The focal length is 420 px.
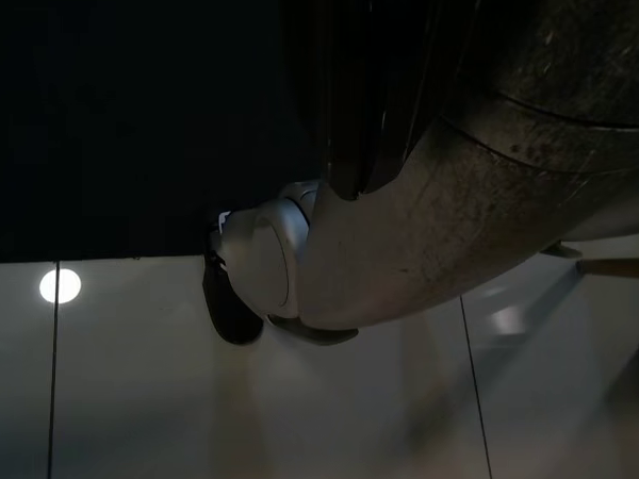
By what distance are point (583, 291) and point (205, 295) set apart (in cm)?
67.5

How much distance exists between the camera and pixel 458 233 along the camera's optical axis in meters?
0.122

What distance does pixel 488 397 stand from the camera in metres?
0.659

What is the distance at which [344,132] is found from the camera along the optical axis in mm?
79

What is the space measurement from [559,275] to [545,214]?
2.478 ft

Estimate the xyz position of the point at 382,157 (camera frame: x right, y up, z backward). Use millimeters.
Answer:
(13, 17, -85)

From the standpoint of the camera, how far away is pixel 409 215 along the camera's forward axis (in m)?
0.128

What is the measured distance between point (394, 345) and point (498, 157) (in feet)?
1.819

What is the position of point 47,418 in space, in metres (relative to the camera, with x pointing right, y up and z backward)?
(-0.302, -0.199, -0.466)

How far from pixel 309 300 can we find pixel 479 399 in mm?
539

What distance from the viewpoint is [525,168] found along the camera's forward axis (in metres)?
0.097

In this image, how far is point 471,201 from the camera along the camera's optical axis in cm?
10.9

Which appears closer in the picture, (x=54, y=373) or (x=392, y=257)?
(x=392, y=257)

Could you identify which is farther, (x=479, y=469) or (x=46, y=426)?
(x=479, y=469)

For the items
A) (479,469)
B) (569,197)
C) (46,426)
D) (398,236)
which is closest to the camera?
(569,197)

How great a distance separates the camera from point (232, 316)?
0.535 meters

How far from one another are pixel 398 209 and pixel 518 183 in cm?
3.7

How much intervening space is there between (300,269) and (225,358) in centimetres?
35.0

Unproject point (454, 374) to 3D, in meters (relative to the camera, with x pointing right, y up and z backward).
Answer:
(0.206, -0.206, -0.644)

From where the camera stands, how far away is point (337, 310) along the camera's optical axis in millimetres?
209

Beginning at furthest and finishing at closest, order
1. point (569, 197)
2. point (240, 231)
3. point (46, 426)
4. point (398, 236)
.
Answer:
point (46, 426), point (240, 231), point (398, 236), point (569, 197)

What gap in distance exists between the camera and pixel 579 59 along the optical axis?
0.083 metres

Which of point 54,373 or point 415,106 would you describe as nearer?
point 415,106
